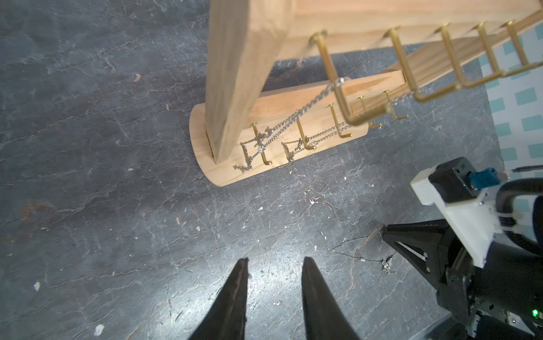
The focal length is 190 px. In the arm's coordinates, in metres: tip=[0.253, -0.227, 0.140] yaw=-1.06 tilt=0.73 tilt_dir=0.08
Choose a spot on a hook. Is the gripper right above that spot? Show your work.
Hook: pixel (348, 136)
Spot straight below the gripper: (234, 234)
Error right in the image ≈ 0.151 m
Error up in the image ≈ 0.117 m
Image right, in the arm's axes = (cos(yaw), sin(yaw)) = (cos(-1.06), sin(-1.06)) = (0.489, -0.872)
Image up, in the arm's axes = (-sin(yaw), cos(yaw)) = (0.872, 0.489)
Move = error right * image right + error up * image up = 0.151 * (0.489, -0.872) + 0.117 * (0.872, 0.489) = (0.176, -0.074) m
Target = tip + move = (0.253, -0.227) + (0.176, -0.074) = (0.429, -0.301) m
Length of the move = sqrt(0.176^2 + (-0.074)^2) = 0.191 m
Lined up (within 0.02 m)? 0.191 >= 0.02, so no
